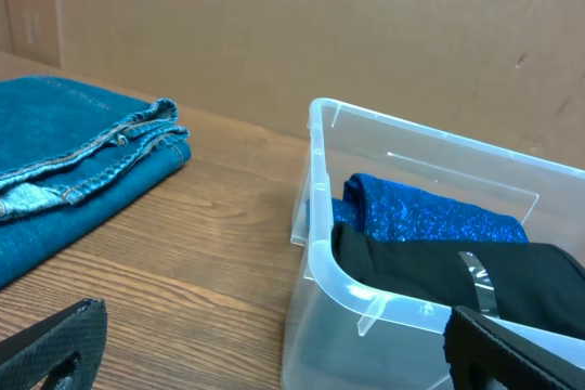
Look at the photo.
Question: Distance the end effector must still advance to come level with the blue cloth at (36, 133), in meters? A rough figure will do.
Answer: about 0.28 m

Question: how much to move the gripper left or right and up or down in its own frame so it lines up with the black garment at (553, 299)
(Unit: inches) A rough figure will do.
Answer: right: 8 in, down: 4 in

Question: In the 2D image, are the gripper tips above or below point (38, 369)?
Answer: above

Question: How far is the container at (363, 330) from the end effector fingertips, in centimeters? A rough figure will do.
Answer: about 9 cm

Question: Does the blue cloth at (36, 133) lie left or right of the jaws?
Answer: left

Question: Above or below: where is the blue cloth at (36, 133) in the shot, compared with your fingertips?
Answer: above

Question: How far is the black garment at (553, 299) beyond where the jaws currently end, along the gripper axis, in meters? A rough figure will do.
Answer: about 0.13 m

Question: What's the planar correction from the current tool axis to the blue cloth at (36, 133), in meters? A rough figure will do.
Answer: left: 0.25 m, down: 0.03 m

